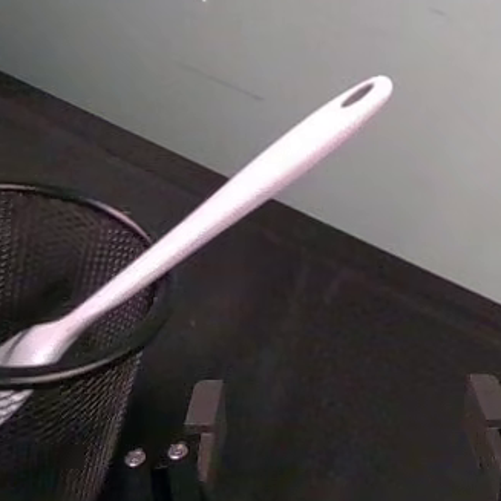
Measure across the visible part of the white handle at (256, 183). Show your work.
Real size ≈ 12.9 cm
Opposite edges: (72, 328), (388, 80)
Size in pixels = √((388 - 72)² + (328 - 80)²) = 402 px
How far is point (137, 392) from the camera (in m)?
0.285
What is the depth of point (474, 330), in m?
0.387
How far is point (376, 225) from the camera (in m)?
0.788
